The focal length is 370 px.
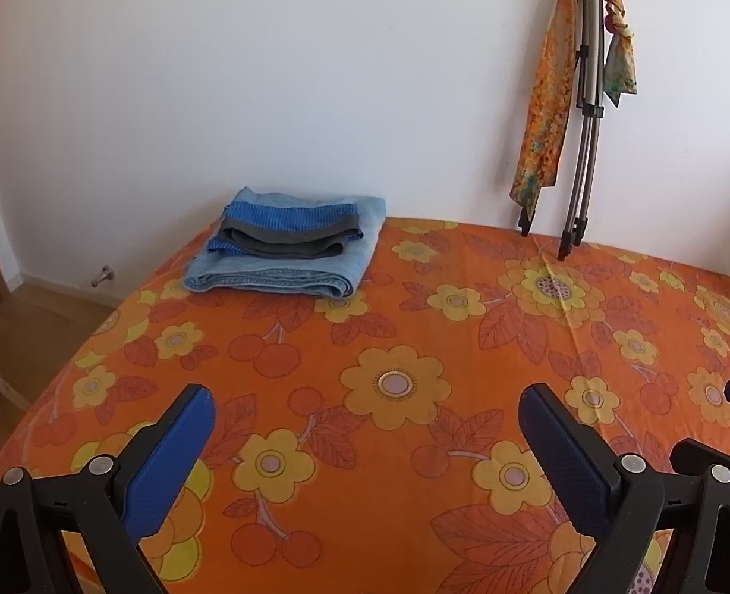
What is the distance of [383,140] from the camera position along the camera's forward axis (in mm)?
577

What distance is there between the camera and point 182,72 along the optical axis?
1.787 ft

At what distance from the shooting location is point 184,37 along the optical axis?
1.641 feet

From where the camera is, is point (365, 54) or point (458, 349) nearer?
point (458, 349)

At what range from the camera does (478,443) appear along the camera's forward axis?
287 mm

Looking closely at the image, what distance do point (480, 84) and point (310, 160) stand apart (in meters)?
0.33

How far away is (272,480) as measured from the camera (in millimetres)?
260

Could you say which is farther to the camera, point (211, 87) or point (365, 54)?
point (211, 87)

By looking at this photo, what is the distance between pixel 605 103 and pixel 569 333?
40.3 centimetres

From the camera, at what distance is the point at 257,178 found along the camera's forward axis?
0.66 m

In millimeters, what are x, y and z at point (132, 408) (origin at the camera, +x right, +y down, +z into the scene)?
(-236, 117, 308)

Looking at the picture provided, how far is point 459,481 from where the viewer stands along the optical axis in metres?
0.26

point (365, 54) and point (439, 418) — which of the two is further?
point (365, 54)

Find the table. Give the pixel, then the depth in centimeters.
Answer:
(434,337), 39.9 centimeters

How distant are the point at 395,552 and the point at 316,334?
9.74 inches

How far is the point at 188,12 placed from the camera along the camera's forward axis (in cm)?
46.6

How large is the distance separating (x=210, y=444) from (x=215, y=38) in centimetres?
64.6

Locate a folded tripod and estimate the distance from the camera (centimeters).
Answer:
(585, 111), 41.1 centimeters

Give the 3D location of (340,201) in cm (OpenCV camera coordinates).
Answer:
(-4.3, -16.5, 61.9)
